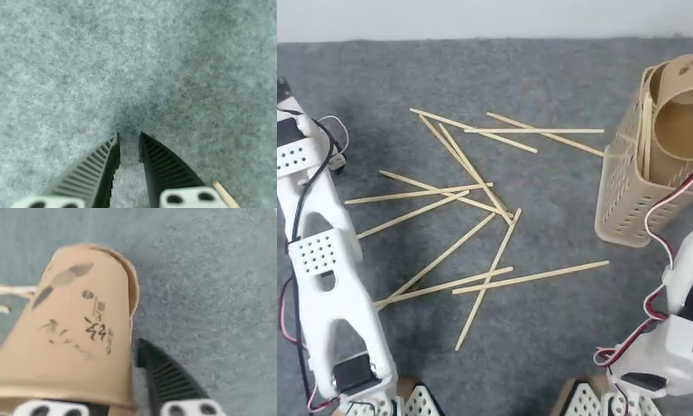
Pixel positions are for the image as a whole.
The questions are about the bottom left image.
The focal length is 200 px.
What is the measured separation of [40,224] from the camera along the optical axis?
1.085ft

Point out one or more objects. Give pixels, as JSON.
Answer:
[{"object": "paper cup", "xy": [78, 338]}]

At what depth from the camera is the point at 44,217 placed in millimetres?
331

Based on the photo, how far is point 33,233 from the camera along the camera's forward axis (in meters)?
0.330

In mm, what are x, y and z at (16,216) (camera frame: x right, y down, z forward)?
(-202, -158, 333)

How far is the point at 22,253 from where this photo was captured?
328 mm

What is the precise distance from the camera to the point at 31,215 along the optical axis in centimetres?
33.2

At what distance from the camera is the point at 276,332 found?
0.949 feet

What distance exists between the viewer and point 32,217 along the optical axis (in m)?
0.332

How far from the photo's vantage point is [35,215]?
0.332 metres
